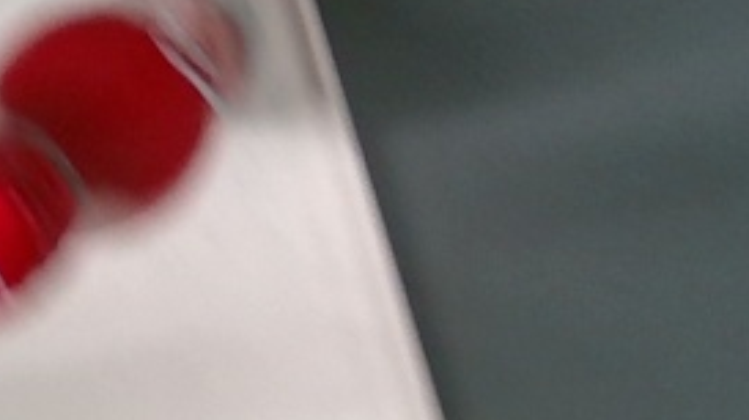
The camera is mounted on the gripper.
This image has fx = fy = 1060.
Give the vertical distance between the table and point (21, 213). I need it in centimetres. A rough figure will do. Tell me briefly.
It's 15 cm up.
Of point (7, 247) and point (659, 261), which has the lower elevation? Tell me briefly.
Point (659, 261) is lower.
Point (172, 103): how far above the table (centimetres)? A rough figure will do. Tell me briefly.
Its height is 8 cm.
